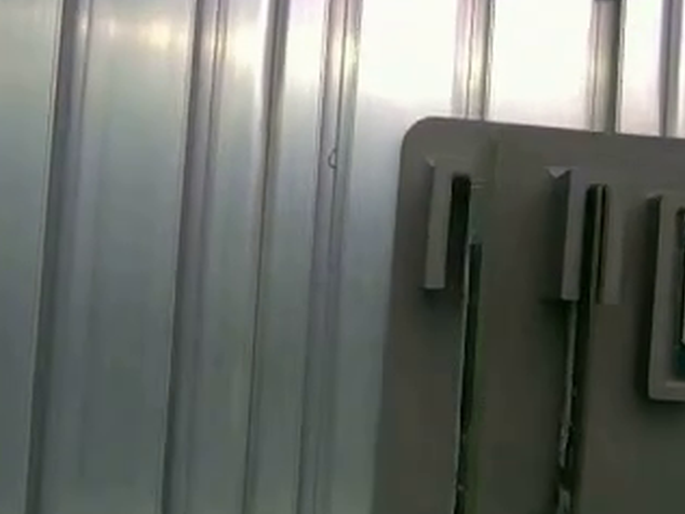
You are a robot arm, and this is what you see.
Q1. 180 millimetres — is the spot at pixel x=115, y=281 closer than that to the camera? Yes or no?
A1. no

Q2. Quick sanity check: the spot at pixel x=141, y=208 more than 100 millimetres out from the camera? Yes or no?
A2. yes

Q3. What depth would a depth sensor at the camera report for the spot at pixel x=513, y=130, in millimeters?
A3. roughly 245 millimetres

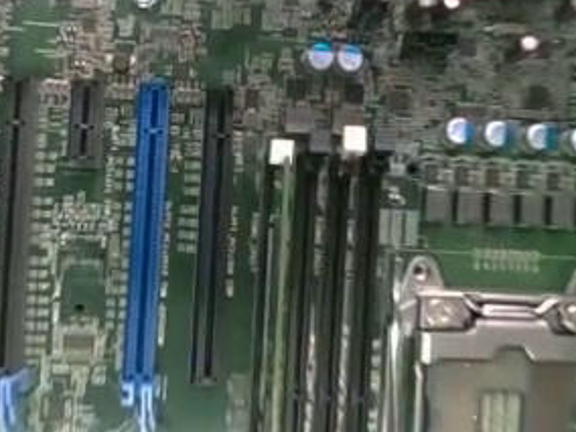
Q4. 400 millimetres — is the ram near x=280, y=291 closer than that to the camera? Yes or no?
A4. yes

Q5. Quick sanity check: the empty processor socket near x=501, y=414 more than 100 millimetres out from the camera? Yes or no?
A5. yes

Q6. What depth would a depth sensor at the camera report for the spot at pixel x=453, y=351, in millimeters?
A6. roughly 253 millimetres

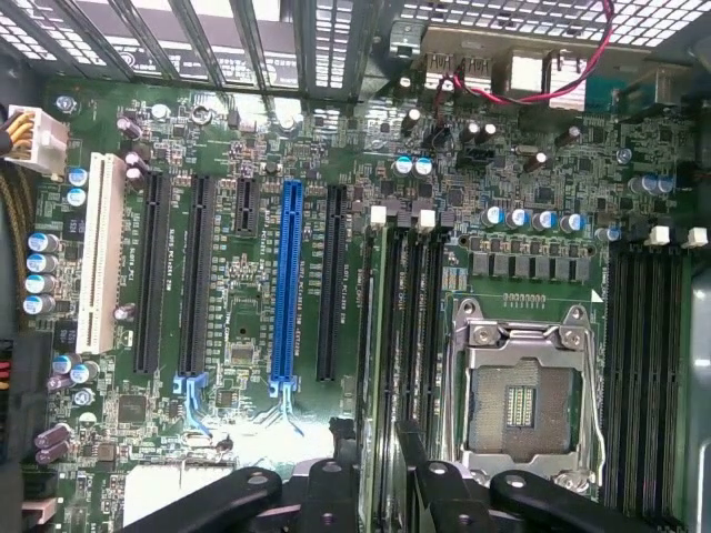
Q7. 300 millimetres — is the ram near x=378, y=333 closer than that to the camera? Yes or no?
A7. yes

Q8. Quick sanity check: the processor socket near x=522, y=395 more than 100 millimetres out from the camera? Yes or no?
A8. yes

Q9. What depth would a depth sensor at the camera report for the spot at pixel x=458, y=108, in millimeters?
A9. roughly 214 millimetres

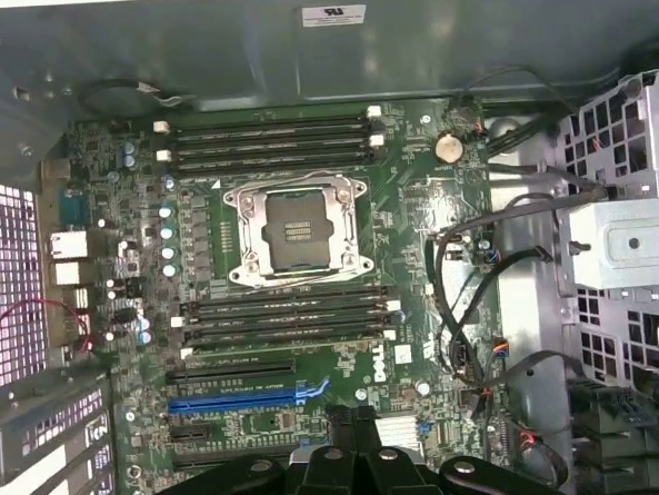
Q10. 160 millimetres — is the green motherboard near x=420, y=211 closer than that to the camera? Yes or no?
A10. no

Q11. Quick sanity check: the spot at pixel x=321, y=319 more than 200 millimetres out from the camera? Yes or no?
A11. yes

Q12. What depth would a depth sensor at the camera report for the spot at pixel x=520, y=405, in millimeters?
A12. roughly 327 millimetres

